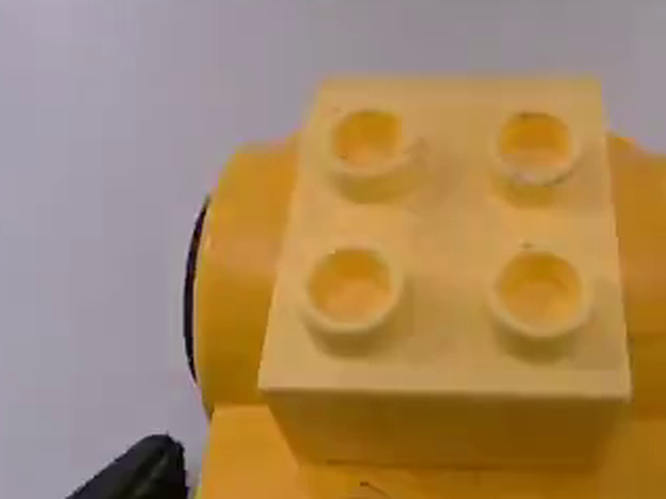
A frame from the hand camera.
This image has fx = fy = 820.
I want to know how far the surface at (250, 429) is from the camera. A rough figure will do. Approximately 90mm.
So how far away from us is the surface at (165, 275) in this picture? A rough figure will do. Approximately 130mm.
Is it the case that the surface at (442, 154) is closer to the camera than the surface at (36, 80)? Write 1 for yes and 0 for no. 1
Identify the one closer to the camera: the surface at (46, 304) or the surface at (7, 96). The surface at (46, 304).
